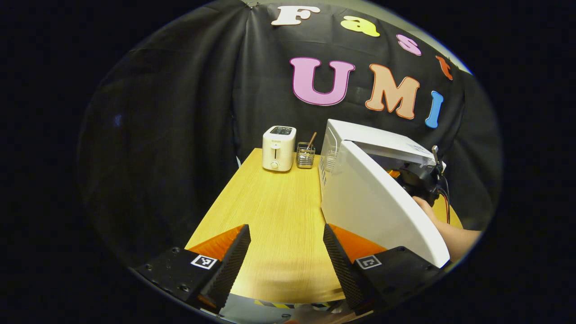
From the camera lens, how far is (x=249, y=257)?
0.249 meters

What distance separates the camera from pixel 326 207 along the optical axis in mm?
368

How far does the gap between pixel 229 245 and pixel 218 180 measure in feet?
2.289

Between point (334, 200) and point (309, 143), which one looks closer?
point (334, 200)

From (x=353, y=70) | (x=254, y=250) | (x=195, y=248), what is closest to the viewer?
(x=195, y=248)

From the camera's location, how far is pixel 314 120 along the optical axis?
2.274ft

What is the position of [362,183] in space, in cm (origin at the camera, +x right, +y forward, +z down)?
(12.9, 22.3, 3.7)

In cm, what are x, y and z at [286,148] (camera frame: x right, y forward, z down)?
(-0.5, 52.7, -6.8)

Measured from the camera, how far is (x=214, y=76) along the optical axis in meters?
0.457

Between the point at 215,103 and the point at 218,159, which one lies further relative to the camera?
the point at 218,159

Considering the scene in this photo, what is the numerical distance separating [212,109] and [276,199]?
1.697ft

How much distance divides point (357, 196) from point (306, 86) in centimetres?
62.7

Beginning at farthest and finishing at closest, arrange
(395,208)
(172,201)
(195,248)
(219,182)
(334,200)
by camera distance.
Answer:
1. (219,182)
2. (172,201)
3. (334,200)
4. (395,208)
5. (195,248)

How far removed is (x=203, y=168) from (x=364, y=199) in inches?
25.28

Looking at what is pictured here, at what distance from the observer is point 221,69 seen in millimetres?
472

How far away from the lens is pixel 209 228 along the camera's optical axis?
0.295m

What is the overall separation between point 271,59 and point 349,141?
2.082ft

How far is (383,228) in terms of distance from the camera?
0.150m

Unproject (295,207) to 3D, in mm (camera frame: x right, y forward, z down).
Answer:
(24, 414, 145)

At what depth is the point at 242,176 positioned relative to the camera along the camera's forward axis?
0.522m

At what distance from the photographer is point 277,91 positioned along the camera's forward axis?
63.4 cm

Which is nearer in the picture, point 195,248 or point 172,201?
point 195,248

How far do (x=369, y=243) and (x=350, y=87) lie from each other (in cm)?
72.1
